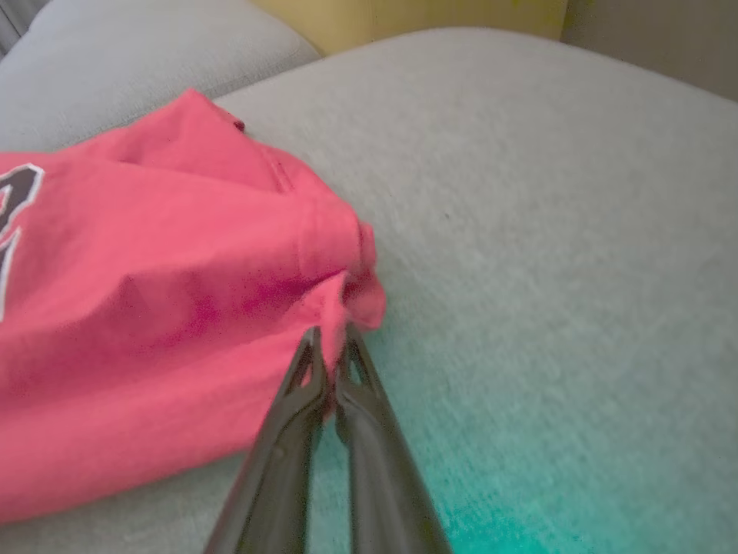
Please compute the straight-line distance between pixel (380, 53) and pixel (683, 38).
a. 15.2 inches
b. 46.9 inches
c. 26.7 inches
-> a
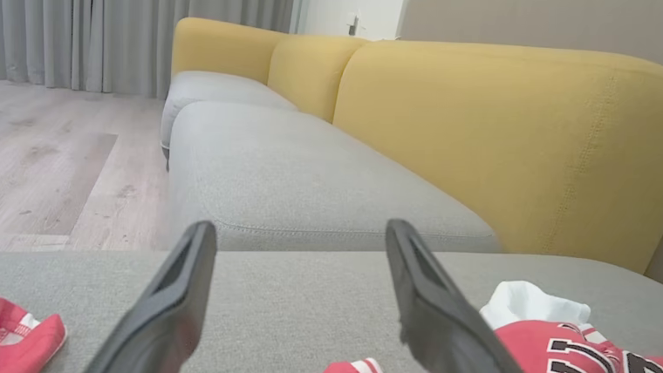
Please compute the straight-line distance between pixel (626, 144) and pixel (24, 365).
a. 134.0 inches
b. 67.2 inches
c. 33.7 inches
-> c
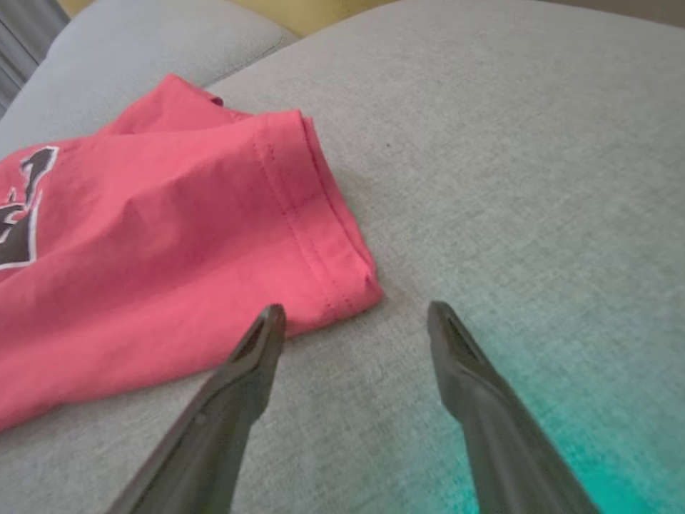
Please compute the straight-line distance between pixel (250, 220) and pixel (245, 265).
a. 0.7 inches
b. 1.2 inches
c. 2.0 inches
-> a
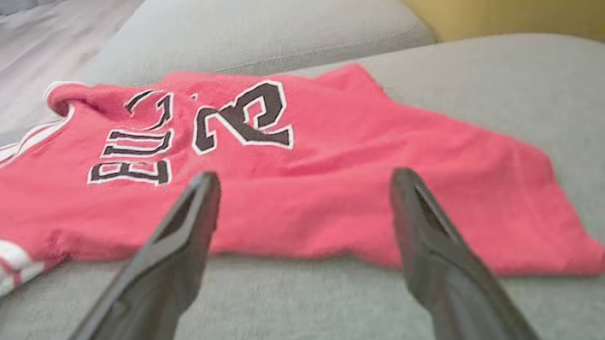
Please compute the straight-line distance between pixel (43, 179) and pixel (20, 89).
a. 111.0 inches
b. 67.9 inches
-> b
